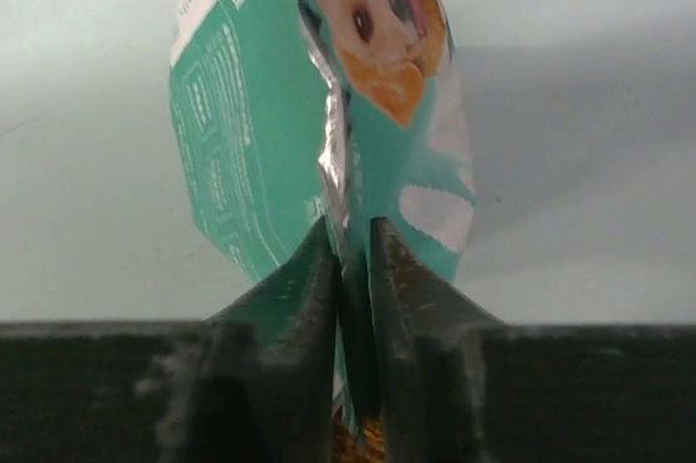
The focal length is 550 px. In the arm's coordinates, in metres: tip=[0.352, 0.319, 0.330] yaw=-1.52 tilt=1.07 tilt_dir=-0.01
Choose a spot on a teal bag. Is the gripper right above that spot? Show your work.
Teal bag: pixel (349, 61)
Going straight down, the gripper lands at: (320, 252)
Offset right in the image ≈ 0.002 m
Offset up in the image ≈ 0.060 m
Image right, in the arm's axes = (cos(yaw), sin(yaw)) = (cos(-1.52), sin(-1.52)) = (0.051, -0.999)
Image up, in the arm's axes = (-sin(yaw), cos(yaw)) = (0.999, 0.051)
Move = offset right × image right + offset up × image up = 0.002 × (0.051, -0.999) + 0.060 × (0.999, 0.051) = (0.060, 0.001) m
New position = tip + move = (0.352, 0.319) + (0.060, 0.001) = (0.412, 0.320) m
Distance to move = √(0.060² + 0.001²) = 0.060 m
Lined up (within 0.02 m)? 0.060 ≥ 0.02, so no
